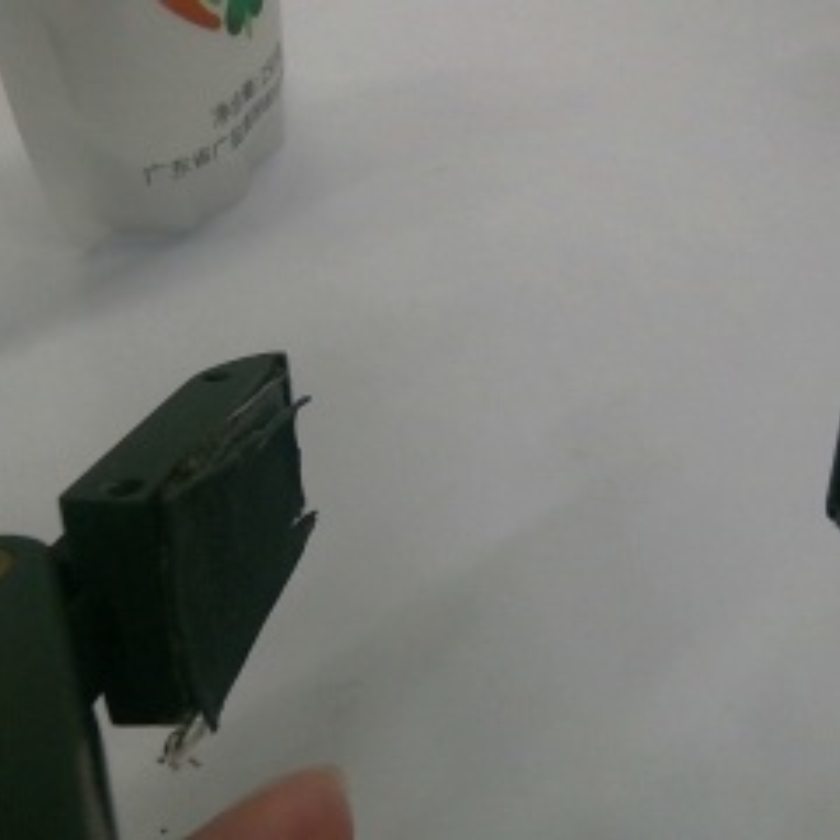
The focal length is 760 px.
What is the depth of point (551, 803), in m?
0.132
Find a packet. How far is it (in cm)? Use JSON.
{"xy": [138, 78], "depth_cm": 16.1}
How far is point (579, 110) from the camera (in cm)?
25.7
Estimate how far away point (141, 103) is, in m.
0.166
